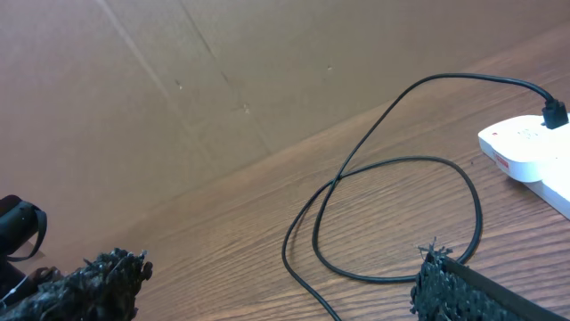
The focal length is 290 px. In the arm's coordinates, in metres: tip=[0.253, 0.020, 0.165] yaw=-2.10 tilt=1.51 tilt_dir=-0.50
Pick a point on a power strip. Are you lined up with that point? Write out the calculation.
Power strip: pixel (527, 148)
Where the gripper would land, going straight down: below the image
Gap right in the image ≈ 0.171 m
Gap up in the image ≈ 0.159 m
Image right, in the arm's axes = (cos(yaw), sin(yaw)) = (cos(-2.10), sin(-2.10)) = (-0.505, -0.863)
Image up, in the arm's axes = (-sin(yaw), cos(yaw)) = (0.863, -0.505)
Move = gap right · image right + gap up · image up = 0.171 · (-0.505, -0.863) + 0.159 · (0.863, -0.505) = (0.051, -0.228) m
Goal = tip + move = (0.253, 0.020) + (0.051, -0.228) = (0.304, -0.208) m
Distance to move = √(0.051² + (-0.228)²) = 0.234 m
Lined up (within 0.02 m)? 0.234 ≥ 0.02, so no
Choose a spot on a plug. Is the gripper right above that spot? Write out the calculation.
Plug: pixel (555, 114)
Where the gripper would land, going straight down: below the image
Gap right in the image ≈ 0.196 m
Gap up in the image ≈ 0.161 m
Image right, in the arm's axes = (cos(yaw), sin(yaw)) = (cos(-2.10), sin(-2.10)) = (-0.505, -0.863)
Image up, in the arm's axes = (-sin(yaw), cos(yaw)) = (0.863, -0.505)
Move = gap right · image right + gap up · image up = 0.196 · (-0.505, -0.863) + 0.161 · (0.863, -0.505) = (0.040, -0.250) m
Goal = tip + move = (0.253, 0.020) + (0.040, -0.250) = (0.293, -0.230) m
Distance to move = √(0.040² + (-0.250)²) = 0.253 m
Lined up (within 0.02 m)? 0.253 ≥ 0.02, so no
